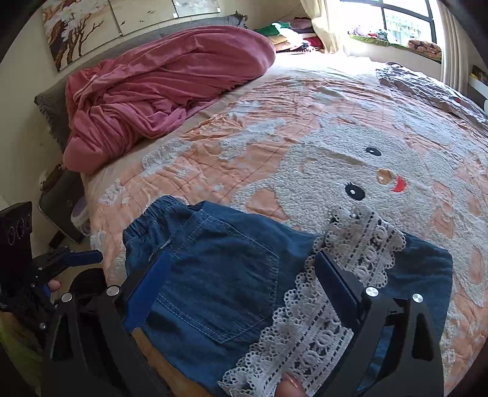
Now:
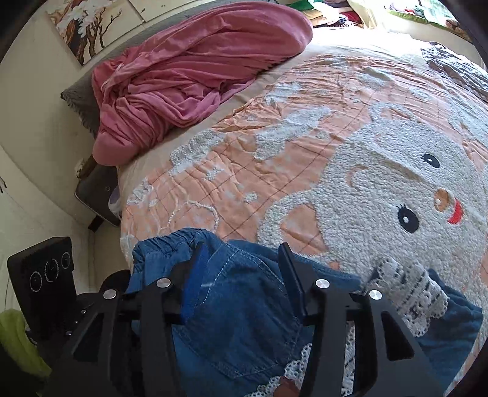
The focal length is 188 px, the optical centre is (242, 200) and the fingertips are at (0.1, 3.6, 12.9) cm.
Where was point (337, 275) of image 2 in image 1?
[301, 233]
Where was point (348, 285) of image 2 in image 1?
[312, 240]
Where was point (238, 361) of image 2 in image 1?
[223, 323]
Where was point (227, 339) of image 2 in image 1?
[207, 300]
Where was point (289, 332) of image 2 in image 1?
[267, 282]
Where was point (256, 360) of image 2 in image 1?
[240, 317]
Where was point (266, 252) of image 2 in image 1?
[238, 217]
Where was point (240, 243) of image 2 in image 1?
[213, 208]
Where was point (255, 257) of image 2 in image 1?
[224, 223]
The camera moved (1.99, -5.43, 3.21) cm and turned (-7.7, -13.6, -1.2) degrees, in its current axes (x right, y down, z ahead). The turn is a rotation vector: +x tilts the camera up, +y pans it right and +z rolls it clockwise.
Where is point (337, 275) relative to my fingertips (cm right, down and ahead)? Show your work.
In image 1: (301, 233)
Lens distortion: too large to triangulate
Depth ≈ 14.1 cm
Right of the camera ≈ 8.4 cm
Down from the camera ≈ 6.6 cm
Offset = (right, down, depth) - fingertips = (8.4, 6.6, 14.1) - (0.1, 3.6, 12.9) = (8.3, 3.0, 1.2) cm
Would the fingertips close on that exact spot? no
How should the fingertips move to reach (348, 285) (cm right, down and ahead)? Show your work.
In image 1: (312, 240)
Lens distortion: too large to triangulate
Depth ≈ 13.0 cm
Right of the camera ≈ 9.1 cm
Down from the camera ≈ 7.2 cm
Offset = (right, down, depth) - fingertips = (9.1, 7.2, 13.0) - (0.1, 3.6, 12.9) = (9.0, 3.6, 0.1) cm
Would the fingertips close on that exact spot? no
